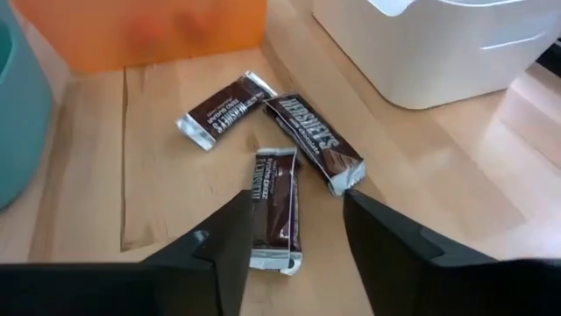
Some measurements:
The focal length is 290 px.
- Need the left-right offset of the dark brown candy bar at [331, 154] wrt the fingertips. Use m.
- 0.021 metres right.
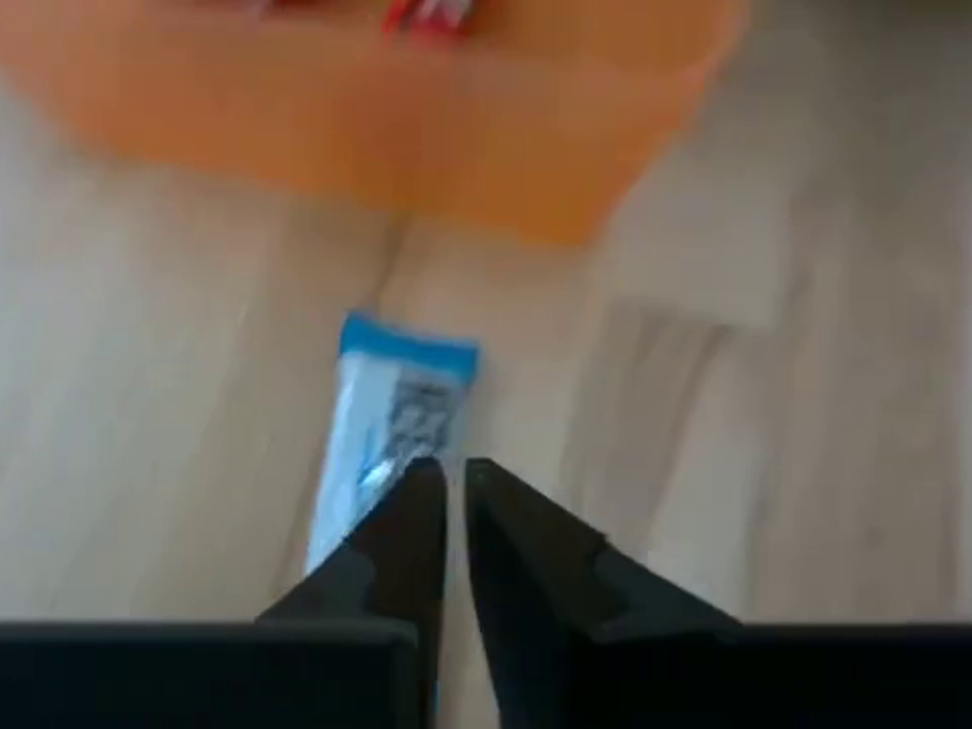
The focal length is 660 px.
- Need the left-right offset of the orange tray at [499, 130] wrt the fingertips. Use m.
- 0.011 metres right.
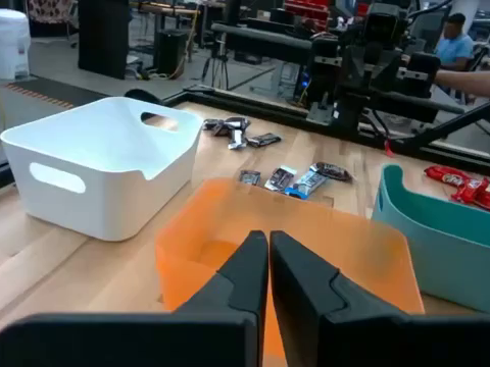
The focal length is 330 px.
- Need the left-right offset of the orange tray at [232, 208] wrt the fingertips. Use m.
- 0.018 metres left.
